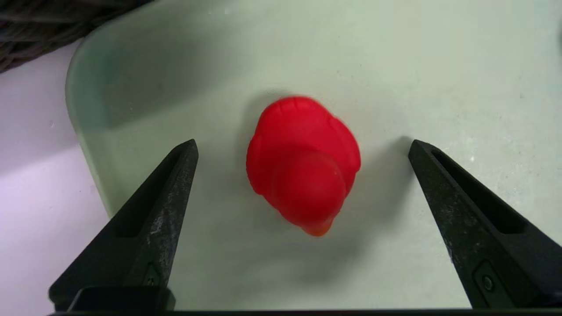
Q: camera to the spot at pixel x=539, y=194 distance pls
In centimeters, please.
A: roughly 12.6 centimeters
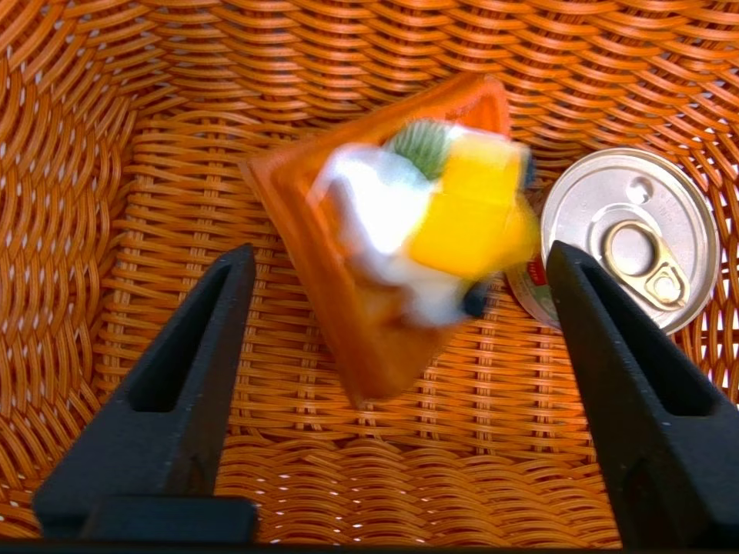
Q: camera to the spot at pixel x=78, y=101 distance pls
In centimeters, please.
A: roughly 16.6 centimeters
